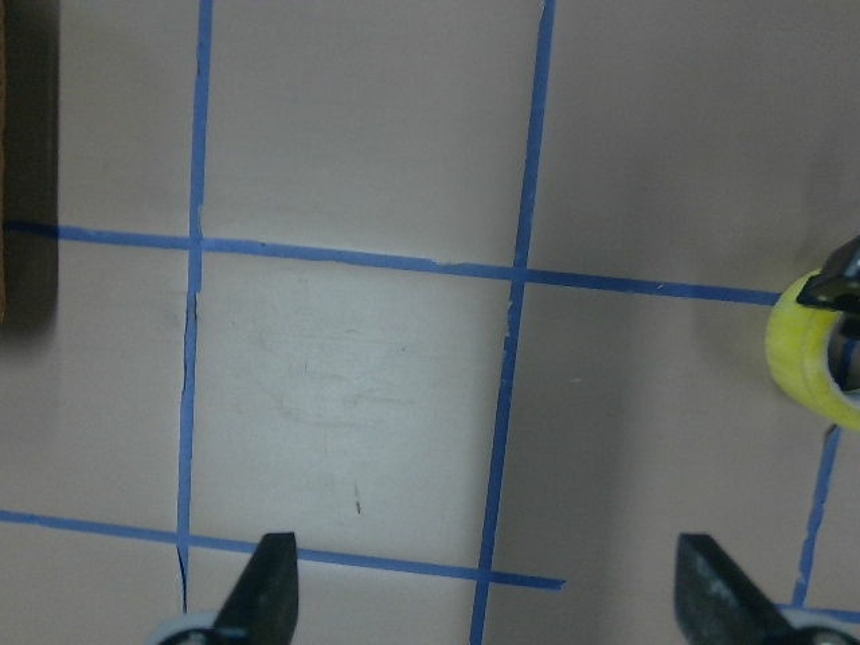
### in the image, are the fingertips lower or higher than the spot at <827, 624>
Higher

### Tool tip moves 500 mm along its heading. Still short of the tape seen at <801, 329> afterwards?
Nope

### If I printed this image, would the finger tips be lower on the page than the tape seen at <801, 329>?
Yep

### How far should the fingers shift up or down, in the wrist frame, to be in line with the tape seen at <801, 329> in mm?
26 up

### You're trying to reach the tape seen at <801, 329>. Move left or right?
right

